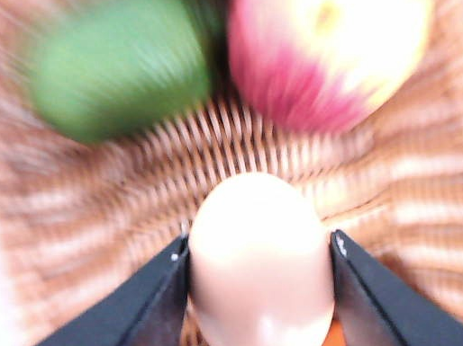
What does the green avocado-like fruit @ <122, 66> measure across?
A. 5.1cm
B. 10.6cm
A
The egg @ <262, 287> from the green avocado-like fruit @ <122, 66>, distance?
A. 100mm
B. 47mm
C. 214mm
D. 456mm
A
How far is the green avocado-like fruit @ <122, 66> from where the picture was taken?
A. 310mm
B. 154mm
B
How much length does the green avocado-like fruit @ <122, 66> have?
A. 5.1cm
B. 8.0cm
B
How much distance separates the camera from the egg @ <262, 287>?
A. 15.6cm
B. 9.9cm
B
